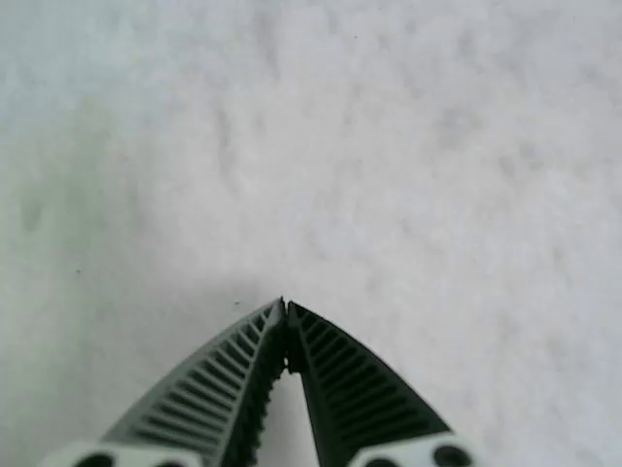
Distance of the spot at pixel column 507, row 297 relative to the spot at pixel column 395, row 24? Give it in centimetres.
It's about 9.6cm.
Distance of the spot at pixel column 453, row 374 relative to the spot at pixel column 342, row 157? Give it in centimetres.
It's about 7.5cm.
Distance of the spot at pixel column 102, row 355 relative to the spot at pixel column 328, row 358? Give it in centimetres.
It's about 8.7cm.
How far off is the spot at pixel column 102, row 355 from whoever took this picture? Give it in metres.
About 0.148m.
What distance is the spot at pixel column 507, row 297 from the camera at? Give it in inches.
About 5.1in.
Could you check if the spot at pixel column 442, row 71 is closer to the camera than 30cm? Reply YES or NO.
YES
